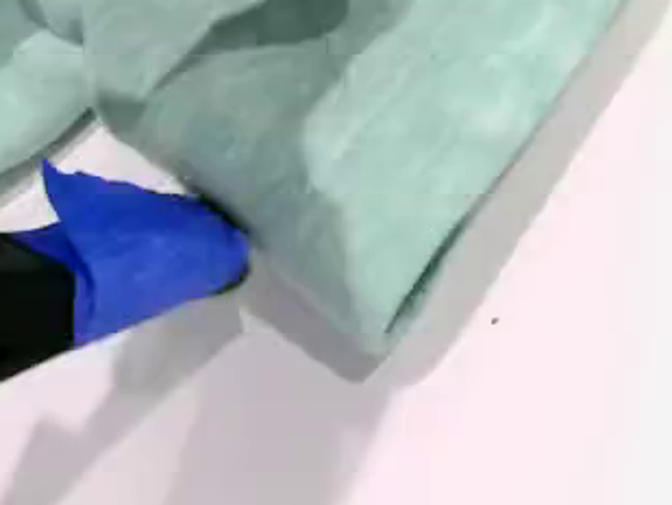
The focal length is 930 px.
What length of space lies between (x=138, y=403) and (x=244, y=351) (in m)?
0.022

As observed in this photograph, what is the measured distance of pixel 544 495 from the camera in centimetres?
12.9

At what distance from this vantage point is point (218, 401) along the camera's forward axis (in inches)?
6.16

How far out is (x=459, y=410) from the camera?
5.44 inches

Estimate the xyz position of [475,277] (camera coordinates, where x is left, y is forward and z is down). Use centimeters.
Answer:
(-2.2, 14.4, 0.4)

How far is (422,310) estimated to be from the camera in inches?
5.75

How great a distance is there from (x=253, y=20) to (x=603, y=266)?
6.7 cm

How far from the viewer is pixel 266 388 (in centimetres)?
15.3

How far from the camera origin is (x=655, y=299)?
132 millimetres

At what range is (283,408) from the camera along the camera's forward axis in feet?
0.494

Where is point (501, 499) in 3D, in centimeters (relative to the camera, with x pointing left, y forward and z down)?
(-2.3, 13.1, 3.8)

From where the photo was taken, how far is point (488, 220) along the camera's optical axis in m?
0.147

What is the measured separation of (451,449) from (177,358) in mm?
53

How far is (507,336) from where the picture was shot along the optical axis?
13.9 centimetres

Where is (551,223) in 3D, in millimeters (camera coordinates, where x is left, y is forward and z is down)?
(-33, 142, -5)
